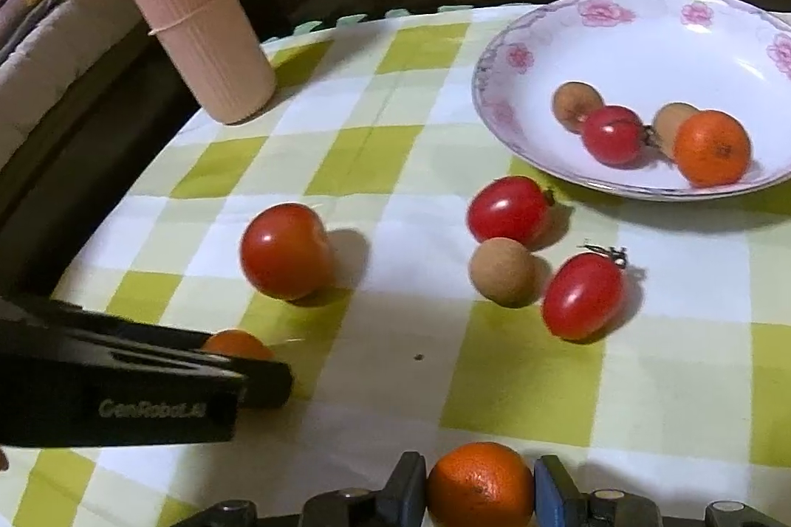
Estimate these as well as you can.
Input: which is tinier in reality, the large round red tomato at 285,252 or the small tan round fruit at 502,269?
(a) the large round red tomato
(b) the small tan round fruit
Output: b
Input: What vertical direction in the picture is the large round red tomato at 285,252 from the orange fruit at 478,488, up or down?
(a) up
(b) down
Output: a
Input: Pick right or left: which side of the large round red tomato at 285,252 is the small tan round fruit at 502,269 on in the image?
(a) right
(b) left
Output: a
Input: To reach the orange fruit at 478,488, which way would the large round red tomato at 285,252 need to slide across the image, right or left?
(a) right
(b) left
Output: a
Input: Toward the orange fruit at 478,488 in the image: is the small tan round fruit at 502,269 moved up or down?
(a) down
(b) up
Output: a
